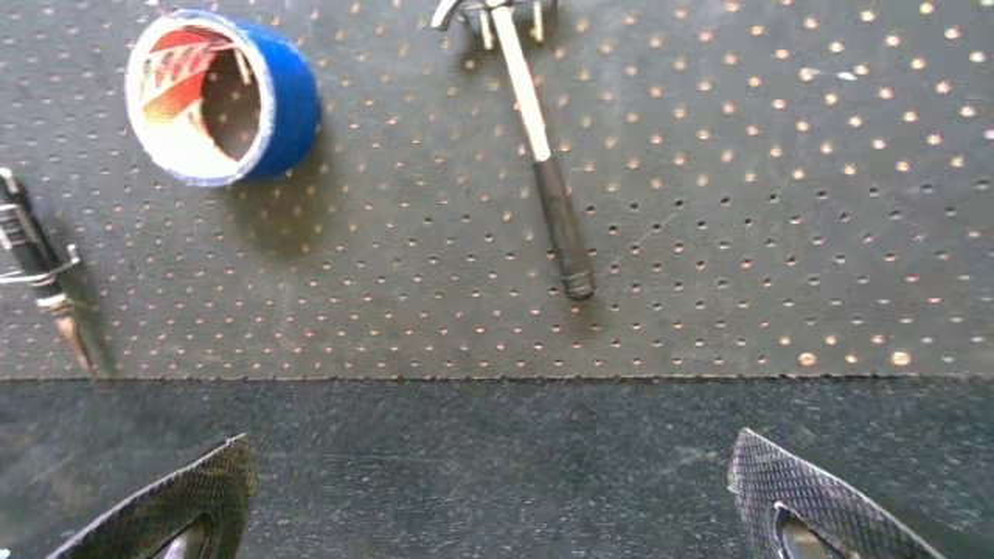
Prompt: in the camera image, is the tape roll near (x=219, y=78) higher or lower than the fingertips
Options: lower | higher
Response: higher

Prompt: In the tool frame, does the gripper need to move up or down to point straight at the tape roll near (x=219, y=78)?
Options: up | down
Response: up

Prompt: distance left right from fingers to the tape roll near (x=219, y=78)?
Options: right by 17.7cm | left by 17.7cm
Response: left by 17.7cm

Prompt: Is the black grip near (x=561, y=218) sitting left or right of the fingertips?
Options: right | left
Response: right

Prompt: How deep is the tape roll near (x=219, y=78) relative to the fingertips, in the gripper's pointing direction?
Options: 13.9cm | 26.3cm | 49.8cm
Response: 26.3cm

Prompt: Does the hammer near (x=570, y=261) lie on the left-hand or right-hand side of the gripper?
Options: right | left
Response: right

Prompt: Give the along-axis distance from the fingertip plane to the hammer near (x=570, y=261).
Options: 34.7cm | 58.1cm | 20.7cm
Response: 20.7cm

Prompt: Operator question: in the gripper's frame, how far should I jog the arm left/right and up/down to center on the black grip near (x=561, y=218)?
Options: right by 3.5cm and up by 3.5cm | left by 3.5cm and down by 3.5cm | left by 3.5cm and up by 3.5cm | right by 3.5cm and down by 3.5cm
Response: right by 3.5cm and down by 3.5cm

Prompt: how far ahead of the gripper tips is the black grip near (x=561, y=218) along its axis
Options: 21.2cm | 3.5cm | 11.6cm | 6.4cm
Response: 21.2cm

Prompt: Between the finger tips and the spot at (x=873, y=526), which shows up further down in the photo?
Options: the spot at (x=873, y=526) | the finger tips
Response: the spot at (x=873, y=526)

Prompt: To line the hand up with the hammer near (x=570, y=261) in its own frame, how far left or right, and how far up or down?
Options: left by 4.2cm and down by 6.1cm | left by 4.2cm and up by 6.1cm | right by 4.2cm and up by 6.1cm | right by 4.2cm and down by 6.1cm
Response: right by 4.2cm and down by 6.1cm

